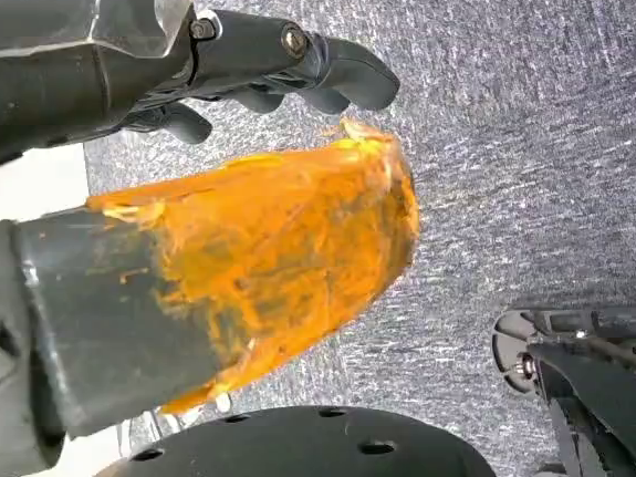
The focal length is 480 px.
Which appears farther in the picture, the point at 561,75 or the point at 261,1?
the point at 261,1

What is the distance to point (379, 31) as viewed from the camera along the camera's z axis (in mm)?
529

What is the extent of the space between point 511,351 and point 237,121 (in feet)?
1.50

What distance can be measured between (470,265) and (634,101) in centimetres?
19.2

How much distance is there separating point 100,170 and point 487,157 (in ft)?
2.47

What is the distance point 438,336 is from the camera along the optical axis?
522 millimetres

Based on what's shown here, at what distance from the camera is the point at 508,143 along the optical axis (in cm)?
45.9

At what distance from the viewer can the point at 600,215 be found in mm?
422

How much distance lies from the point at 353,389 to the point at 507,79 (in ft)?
1.26

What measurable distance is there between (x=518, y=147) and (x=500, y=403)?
0.25m

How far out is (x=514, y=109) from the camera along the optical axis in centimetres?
45.3

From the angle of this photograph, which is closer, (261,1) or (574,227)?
(574,227)

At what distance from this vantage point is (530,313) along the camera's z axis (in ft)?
1.48

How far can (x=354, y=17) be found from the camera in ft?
1.80

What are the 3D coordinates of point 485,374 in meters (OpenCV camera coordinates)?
(0.166, 0.137, 0.497)

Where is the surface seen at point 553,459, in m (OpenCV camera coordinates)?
(0.219, 0.208, 0.469)

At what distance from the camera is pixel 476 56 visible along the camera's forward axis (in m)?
0.47

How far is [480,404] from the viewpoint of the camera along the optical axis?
0.50 metres

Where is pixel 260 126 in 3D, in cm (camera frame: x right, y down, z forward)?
(-8.2, -15.4, 64.9)

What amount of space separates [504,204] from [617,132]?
104 millimetres
